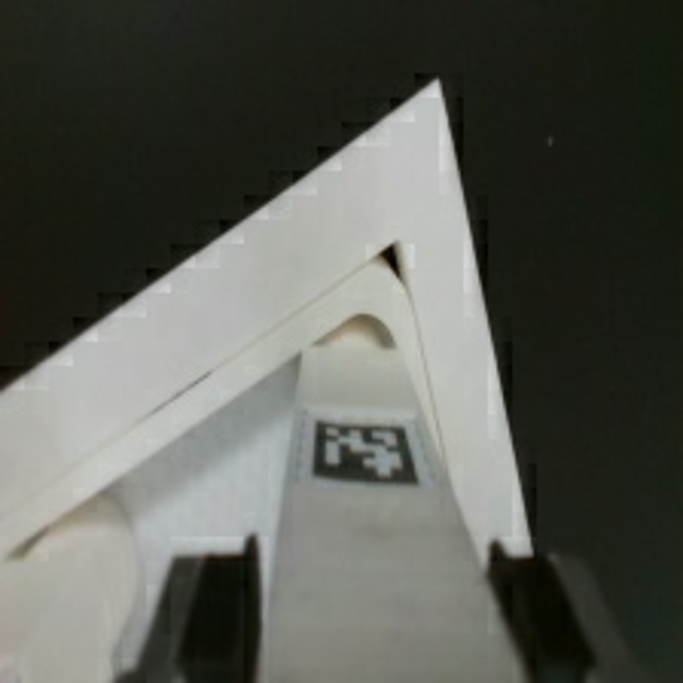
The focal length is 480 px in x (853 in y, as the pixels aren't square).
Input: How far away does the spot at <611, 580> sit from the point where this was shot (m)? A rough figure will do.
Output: 0.19
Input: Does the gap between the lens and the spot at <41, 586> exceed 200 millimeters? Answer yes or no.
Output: No.
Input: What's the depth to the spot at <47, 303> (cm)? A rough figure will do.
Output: 17
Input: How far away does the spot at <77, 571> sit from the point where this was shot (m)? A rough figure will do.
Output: 0.15
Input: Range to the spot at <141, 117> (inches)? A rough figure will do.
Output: 7
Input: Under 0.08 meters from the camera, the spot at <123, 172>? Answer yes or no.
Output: No.
